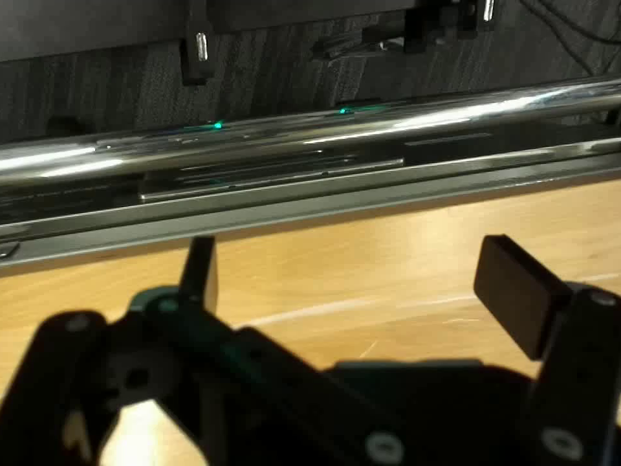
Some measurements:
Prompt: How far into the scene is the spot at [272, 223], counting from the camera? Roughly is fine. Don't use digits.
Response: Two hundred eighty-one millimetres

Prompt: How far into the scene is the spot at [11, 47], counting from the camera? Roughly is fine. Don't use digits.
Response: Three hundred thirteen millimetres

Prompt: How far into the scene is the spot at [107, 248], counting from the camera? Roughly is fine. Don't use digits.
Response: Two hundred sixty millimetres

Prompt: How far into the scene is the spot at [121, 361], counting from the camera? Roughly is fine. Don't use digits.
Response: One hundred two millimetres

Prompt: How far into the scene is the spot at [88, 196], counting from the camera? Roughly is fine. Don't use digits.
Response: Two hundred eighty-five millimetres

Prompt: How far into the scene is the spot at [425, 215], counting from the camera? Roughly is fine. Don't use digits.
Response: Three hundred millimetres

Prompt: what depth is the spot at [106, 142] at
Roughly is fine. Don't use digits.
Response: Two hundred sixty-two millimetres

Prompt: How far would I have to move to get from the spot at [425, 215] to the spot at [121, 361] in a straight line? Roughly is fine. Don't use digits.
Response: Two hundred thirty-one millimetres

